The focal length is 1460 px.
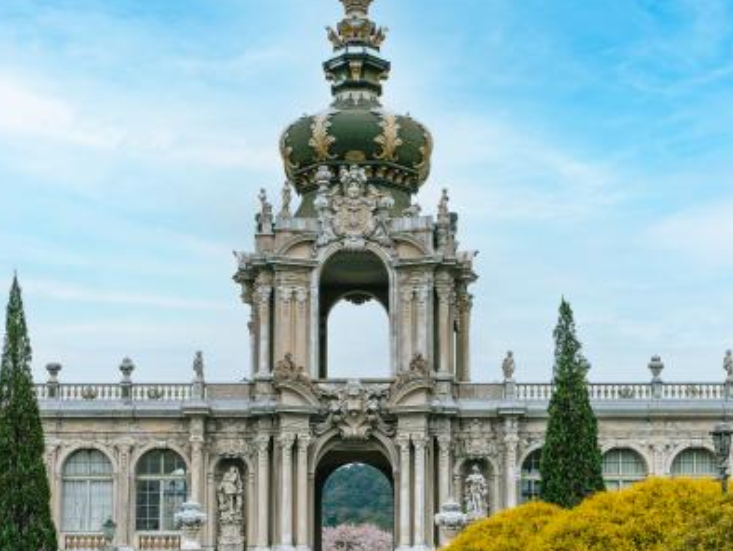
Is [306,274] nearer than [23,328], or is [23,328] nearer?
[23,328]

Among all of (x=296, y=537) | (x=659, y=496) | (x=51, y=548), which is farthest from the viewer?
(x=296, y=537)

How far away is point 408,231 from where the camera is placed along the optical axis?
53804 mm

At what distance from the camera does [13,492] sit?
42363mm

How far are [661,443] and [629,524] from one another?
85.7ft

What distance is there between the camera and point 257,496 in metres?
52.0

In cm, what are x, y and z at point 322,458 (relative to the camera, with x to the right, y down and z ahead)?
(-166, 696, 5523)

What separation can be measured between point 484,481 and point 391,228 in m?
9.88

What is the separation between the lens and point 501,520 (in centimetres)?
3231

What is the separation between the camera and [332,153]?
5722cm

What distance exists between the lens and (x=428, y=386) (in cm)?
5162

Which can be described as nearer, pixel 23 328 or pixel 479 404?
pixel 23 328

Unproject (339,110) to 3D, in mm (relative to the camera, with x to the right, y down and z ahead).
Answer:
(-1064, -6487, 57746)

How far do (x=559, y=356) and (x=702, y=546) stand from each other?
1158 inches

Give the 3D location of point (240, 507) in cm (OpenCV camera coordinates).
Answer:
(-454, 837, 5243)

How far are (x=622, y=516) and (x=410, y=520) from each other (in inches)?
897

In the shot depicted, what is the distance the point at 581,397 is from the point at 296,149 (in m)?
16.9

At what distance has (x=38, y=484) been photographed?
42.8 metres

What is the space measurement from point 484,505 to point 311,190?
1446cm

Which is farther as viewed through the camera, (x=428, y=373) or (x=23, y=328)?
(x=428, y=373)

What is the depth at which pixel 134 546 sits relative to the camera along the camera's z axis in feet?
173

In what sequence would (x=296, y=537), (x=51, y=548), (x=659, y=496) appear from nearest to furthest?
1. (x=659, y=496)
2. (x=51, y=548)
3. (x=296, y=537)

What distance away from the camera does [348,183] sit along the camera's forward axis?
53860 millimetres
